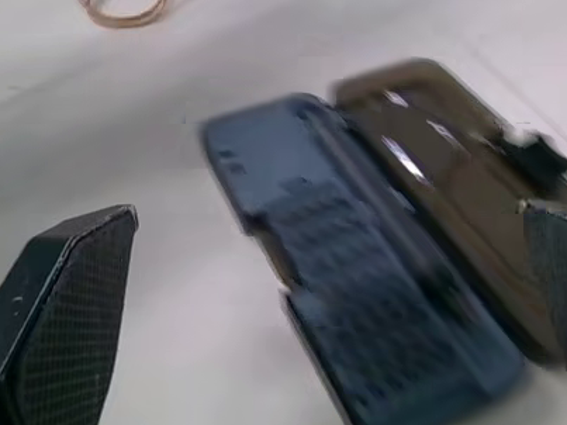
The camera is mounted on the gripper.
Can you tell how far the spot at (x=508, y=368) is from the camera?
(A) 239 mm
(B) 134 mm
A
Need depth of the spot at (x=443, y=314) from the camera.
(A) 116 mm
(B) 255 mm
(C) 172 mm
B
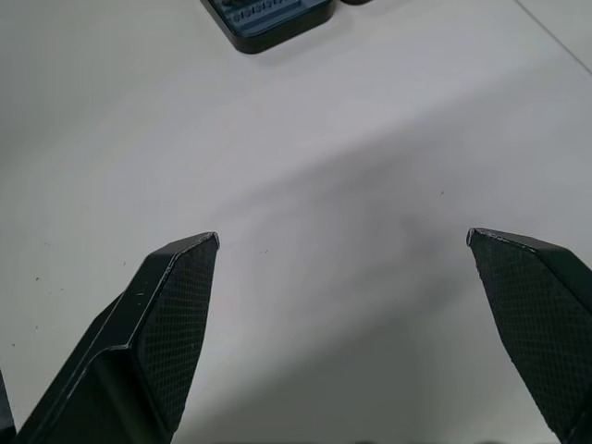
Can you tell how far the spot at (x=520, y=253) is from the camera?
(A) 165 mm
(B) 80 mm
B
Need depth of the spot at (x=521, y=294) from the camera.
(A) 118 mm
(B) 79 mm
B
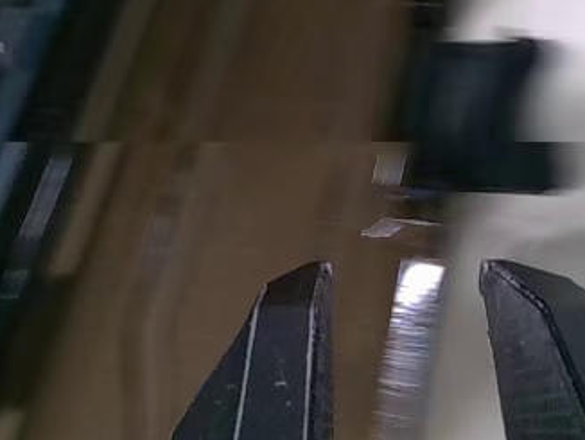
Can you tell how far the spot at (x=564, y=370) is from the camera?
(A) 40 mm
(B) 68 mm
B
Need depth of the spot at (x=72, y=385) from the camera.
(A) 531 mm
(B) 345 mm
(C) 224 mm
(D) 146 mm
D
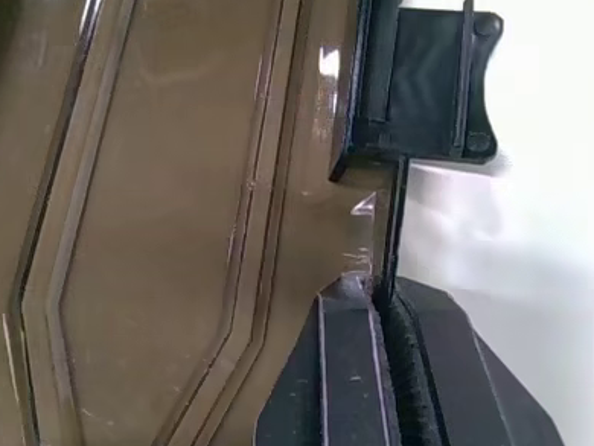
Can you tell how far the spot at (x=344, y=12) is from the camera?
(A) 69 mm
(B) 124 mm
B
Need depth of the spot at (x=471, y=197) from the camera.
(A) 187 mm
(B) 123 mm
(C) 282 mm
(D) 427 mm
B
